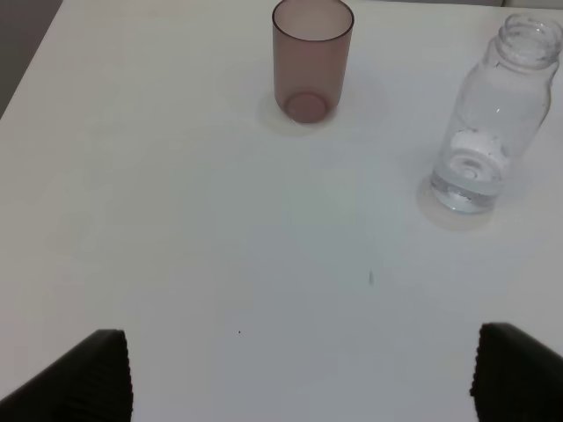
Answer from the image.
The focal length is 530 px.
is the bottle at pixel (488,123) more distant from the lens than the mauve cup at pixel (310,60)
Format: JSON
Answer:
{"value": false}
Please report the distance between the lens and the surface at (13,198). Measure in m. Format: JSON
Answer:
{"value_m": 0.45}
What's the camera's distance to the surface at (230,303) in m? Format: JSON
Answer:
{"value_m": 0.40}
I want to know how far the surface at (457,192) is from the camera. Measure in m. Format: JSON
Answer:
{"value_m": 0.45}
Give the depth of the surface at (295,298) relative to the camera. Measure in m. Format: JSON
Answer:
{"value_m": 0.40}
